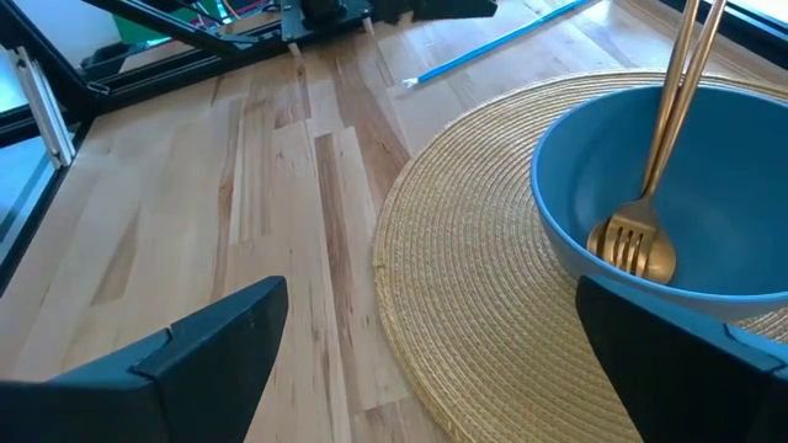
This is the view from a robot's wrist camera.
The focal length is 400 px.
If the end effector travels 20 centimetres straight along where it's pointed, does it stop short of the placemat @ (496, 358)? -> no
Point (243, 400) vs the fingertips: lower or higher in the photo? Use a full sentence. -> In the photo, point (243, 400) appears lower than the fingertips.
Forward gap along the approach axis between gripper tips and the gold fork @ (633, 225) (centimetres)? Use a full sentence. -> The axial distance from the jaws to the gold fork @ (633, 225) is 12.6 centimetres.
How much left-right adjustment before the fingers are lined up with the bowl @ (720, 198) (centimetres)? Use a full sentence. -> Measured left/right from the fingertips, the bowl @ (720, 198) sits 17.9 centimetres right.
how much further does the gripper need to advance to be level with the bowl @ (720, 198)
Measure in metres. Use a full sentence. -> The along-axis distance from the fingertips to the bowl @ (720, 198) works out to 0.129 metres.
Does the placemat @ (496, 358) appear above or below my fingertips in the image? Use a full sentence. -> The placemat @ (496, 358) appears below the fingertips in the image.
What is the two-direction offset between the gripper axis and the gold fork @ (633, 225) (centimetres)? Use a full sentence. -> In the tool frame, pointing the fingers straight at the gold fork @ (633, 225) calls for a shift of 12.9 centimetres right and 2.9 centimetres down.
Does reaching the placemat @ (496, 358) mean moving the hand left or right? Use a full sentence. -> The side of the gripper that the placemat @ (496, 358) is on is the right.
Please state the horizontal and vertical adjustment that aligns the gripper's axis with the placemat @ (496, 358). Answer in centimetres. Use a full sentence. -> The sideways and vertical offset from the gripper's axis to the placemat @ (496, 358) is 4.6 centimetres right and 10.1 centimetres down.
